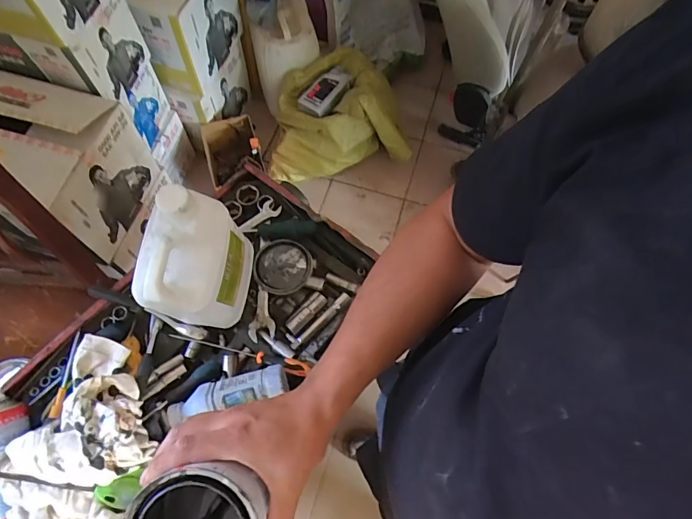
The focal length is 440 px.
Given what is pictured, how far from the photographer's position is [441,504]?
302 mm

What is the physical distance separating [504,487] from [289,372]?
44.6 centimetres

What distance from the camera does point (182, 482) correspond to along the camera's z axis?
1.124 ft

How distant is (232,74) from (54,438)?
1423mm

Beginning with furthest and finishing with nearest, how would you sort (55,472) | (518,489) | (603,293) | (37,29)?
(37,29), (55,472), (518,489), (603,293)

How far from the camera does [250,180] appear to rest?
0.811 meters

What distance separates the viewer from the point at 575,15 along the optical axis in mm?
2192

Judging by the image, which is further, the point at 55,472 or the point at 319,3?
the point at 319,3

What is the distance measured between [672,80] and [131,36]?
1.339 metres

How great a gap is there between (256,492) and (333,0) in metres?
1.651

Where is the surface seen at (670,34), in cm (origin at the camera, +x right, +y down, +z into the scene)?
(15.4, -10.7, 20.7)

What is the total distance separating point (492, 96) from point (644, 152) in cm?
161.3

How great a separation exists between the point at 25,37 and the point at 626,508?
1.339 m

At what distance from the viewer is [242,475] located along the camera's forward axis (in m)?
0.363

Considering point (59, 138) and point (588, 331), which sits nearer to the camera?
point (588, 331)

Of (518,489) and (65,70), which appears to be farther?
(65,70)

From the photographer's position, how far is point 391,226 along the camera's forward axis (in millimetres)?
1710

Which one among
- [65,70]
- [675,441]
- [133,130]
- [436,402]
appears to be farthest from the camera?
[133,130]

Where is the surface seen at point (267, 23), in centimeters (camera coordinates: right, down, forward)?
(-27.5, -82.7, 153.1)

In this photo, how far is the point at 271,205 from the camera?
788 millimetres

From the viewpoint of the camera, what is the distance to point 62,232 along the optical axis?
3.308 feet

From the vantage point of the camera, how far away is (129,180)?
1.243 m

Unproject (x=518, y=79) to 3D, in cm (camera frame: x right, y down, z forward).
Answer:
(42.5, -44.4, 107.9)
